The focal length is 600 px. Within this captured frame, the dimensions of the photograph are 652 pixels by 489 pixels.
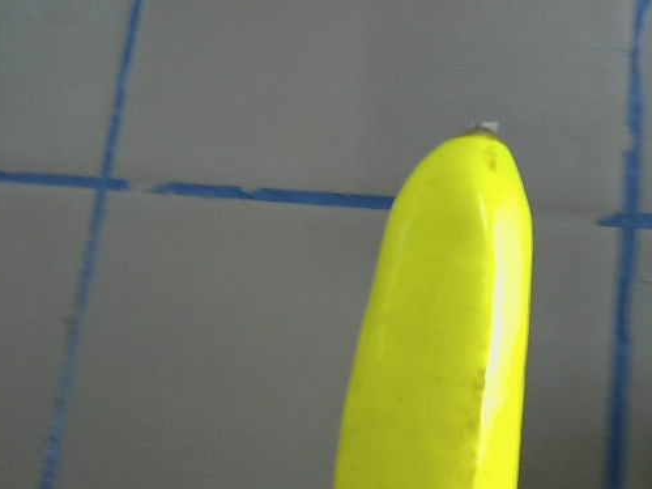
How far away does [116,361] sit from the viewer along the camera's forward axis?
1.538 feet

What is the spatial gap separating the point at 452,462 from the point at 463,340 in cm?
2.3

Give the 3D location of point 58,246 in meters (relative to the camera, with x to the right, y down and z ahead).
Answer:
(-0.219, 0.002, 0.509)

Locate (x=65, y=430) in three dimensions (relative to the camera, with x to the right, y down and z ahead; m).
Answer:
(-0.199, 0.143, 0.472)

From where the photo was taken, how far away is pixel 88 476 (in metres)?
0.458

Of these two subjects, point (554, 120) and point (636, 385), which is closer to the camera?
point (636, 385)

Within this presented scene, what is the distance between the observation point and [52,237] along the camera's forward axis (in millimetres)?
513

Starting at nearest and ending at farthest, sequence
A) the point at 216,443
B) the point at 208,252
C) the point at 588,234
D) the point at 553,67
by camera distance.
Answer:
the point at 588,234
the point at 553,67
the point at 216,443
the point at 208,252

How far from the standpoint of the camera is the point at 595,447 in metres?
0.349

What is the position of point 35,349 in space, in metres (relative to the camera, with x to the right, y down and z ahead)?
(-0.232, 0.084, 0.496)

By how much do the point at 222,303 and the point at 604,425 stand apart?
27.0 centimetres

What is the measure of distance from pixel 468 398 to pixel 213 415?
0.349 meters

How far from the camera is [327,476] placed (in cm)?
39.9

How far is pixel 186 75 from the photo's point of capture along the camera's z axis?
50.2cm

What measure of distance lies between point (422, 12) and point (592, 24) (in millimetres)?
119

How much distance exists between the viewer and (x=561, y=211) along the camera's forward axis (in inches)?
15.06

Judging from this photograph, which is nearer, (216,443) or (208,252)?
(216,443)

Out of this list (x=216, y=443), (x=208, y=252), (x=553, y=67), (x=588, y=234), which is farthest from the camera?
(x=208, y=252)

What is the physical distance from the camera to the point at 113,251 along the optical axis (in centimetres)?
49.0

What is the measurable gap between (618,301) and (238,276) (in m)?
0.260

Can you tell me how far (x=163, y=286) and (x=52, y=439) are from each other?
147 millimetres

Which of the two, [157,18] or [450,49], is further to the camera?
[157,18]

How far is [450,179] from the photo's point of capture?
0.137 m
